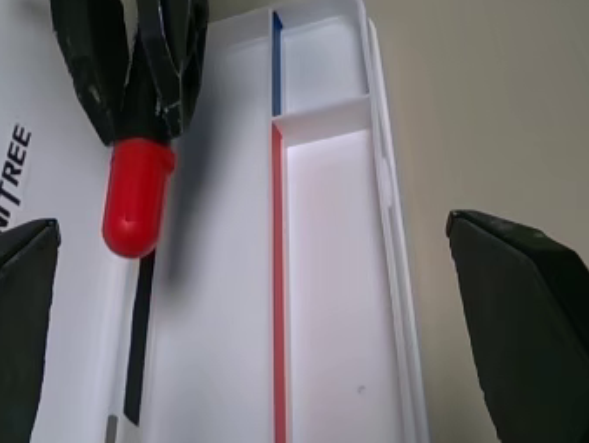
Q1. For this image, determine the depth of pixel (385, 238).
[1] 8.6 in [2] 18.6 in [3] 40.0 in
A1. 1

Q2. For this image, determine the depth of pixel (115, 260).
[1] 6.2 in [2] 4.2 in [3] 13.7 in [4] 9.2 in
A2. 4

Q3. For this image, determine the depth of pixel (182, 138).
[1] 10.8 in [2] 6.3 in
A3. 1

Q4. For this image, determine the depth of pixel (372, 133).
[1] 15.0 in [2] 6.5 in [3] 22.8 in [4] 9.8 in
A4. 4

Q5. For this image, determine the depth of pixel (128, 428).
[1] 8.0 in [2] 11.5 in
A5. 1

